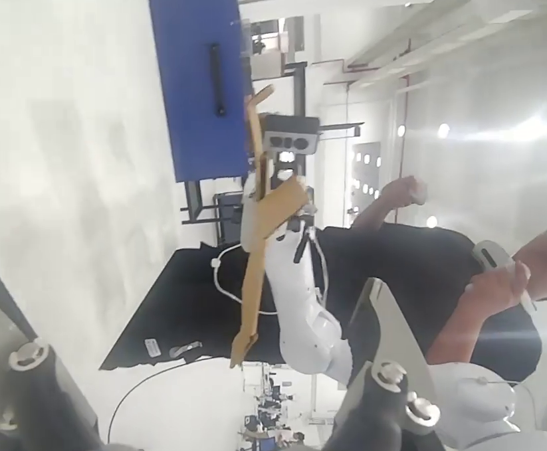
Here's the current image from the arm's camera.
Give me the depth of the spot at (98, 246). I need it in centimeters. 31.5
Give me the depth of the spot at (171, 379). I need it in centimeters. 236.5
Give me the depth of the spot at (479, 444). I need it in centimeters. 43.1
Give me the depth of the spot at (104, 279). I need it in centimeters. 31.8
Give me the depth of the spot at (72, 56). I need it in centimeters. 30.1
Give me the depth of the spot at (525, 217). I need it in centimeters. 523.5
